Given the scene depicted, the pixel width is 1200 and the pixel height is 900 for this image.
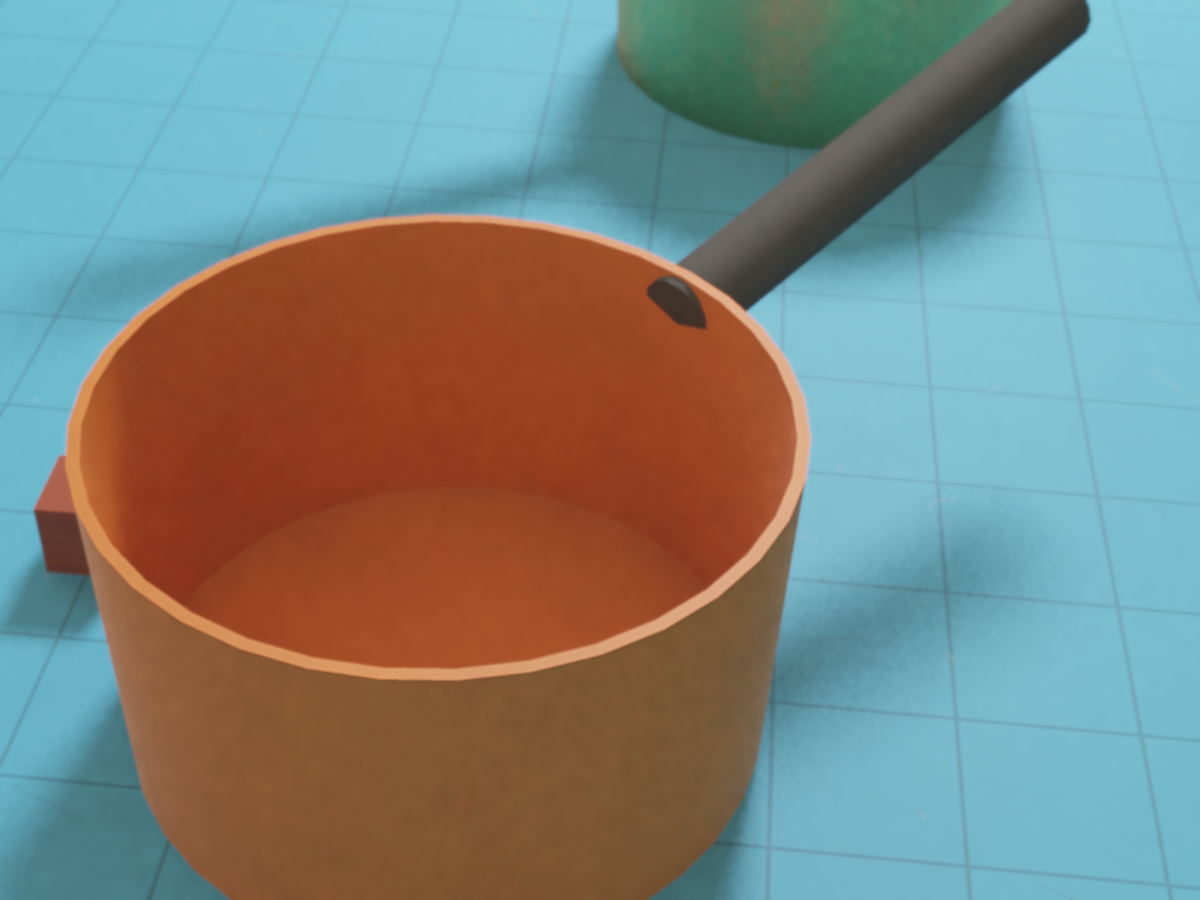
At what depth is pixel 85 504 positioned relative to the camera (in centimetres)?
39.2

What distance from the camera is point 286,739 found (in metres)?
0.375

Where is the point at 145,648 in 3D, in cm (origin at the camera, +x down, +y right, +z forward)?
(4.2, -9.6, 38.5)

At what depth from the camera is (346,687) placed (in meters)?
0.359

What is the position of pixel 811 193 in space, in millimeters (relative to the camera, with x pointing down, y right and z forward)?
(-69, 57, 487)

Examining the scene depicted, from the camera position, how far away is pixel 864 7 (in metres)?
0.668

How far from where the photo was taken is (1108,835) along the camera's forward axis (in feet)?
1.482

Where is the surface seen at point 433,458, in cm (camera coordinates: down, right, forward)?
(0.2, -4.9, 53.3)

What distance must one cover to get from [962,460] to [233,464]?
223mm

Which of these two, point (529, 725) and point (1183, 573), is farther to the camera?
point (1183, 573)

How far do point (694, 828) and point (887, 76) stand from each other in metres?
0.358

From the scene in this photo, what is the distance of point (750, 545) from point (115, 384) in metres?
0.166

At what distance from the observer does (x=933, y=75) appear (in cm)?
51.6

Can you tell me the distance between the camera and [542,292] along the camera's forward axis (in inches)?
19.48

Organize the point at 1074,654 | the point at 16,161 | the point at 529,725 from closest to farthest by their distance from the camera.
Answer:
the point at 529,725
the point at 1074,654
the point at 16,161

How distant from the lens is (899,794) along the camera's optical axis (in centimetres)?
46.0

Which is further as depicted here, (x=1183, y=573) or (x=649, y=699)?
(x=1183, y=573)

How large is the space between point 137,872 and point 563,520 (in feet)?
0.525

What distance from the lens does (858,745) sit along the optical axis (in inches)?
18.58

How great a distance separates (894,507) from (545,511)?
10.5 cm

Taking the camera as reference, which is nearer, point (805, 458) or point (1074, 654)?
point (805, 458)

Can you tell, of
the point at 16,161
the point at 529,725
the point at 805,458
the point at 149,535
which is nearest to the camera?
the point at 529,725
